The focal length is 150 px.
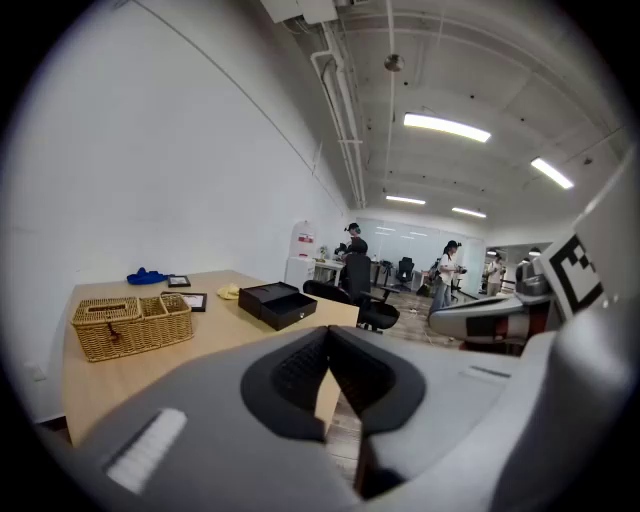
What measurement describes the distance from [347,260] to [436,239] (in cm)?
433.5

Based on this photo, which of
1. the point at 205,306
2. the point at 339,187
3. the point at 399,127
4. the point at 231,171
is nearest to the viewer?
the point at 205,306

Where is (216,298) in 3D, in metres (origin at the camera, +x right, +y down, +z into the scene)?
(-0.468, 0.197, 0.568)

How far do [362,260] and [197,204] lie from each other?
5.340 ft

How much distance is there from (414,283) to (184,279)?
5288 millimetres

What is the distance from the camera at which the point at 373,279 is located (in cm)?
450.0

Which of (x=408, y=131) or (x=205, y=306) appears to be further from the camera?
(x=408, y=131)

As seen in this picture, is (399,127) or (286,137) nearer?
(286,137)

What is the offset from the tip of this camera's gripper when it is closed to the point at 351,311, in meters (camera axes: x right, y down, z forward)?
(0.140, 0.243, 0.626)

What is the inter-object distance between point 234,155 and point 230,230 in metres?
0.566

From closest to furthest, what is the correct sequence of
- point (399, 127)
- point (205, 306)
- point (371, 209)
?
1. point (205, 306)
2. point (399, 127)
3. point (371, 209)

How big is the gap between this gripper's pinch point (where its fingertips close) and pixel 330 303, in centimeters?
72.1

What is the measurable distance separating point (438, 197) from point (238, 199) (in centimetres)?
563.2

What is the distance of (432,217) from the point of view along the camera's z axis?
13.821ft

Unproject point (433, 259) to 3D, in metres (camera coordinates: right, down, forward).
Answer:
(3.525, 0.177, 4.150)

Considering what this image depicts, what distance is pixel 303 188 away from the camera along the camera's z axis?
1.977 metres

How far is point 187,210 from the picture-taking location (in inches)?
27.03

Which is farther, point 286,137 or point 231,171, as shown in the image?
point 286,137

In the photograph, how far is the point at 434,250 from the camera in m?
4.162

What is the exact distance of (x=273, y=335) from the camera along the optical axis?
43.0 centimetres

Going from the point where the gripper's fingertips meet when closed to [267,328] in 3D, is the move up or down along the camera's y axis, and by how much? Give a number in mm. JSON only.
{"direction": "down", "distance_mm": 199}

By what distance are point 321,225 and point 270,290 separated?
2357mm

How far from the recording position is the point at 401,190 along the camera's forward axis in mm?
4503

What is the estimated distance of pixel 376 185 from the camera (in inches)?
188.16

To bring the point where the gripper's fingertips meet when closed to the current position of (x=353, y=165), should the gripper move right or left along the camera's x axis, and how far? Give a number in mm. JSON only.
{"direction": "right", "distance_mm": 608}

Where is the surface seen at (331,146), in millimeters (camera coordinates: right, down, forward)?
(177, -2168, 2644)

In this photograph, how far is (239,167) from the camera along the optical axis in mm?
973
